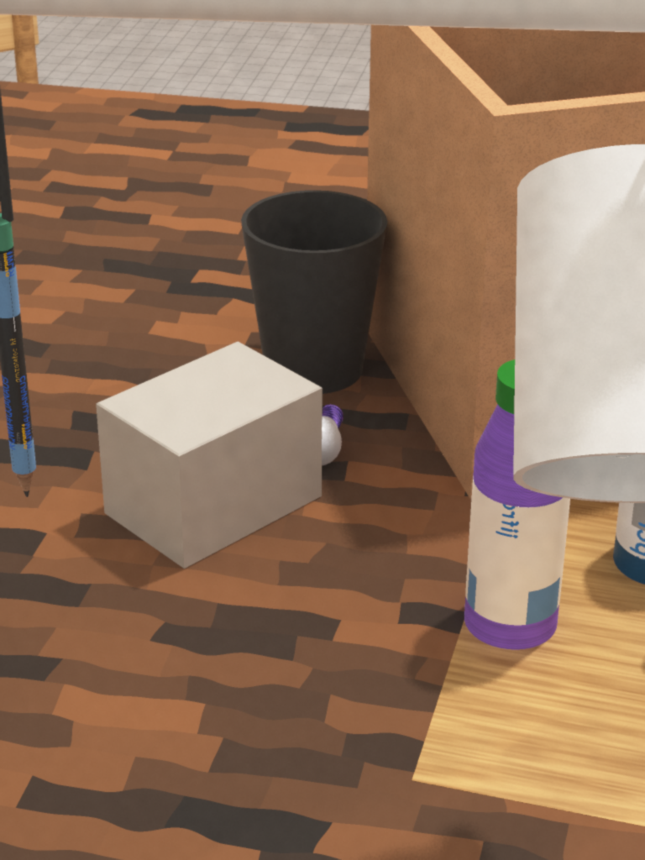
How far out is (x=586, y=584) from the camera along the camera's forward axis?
2.805 feet

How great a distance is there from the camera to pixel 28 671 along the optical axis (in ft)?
2.61

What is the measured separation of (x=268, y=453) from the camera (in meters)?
0.87

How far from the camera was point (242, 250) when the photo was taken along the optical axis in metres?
1.17

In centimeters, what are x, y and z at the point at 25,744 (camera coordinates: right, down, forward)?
(-13.2, 14.0, 75.4)

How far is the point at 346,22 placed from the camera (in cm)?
53.4

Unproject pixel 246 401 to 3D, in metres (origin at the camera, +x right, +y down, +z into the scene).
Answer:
(-0.039, -0.014, 0.869)

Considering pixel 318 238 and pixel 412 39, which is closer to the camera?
pixel 412 39

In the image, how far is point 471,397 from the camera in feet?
2.93

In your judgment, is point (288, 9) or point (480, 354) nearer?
point (288, 9)

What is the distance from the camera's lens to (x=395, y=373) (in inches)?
40.46

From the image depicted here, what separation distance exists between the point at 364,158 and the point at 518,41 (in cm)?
32.9

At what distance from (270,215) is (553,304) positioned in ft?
1.55

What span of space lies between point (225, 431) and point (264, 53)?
3.10 metres

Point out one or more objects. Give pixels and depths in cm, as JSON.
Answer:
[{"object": "cup", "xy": [315, 285], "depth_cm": 96.1}, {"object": "pen", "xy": [14, 365], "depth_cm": 61.3}]

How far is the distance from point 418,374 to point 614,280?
43.4cm

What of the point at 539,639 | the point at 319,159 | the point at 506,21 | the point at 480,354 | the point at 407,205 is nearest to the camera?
the point at 506,21

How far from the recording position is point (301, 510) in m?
0.91
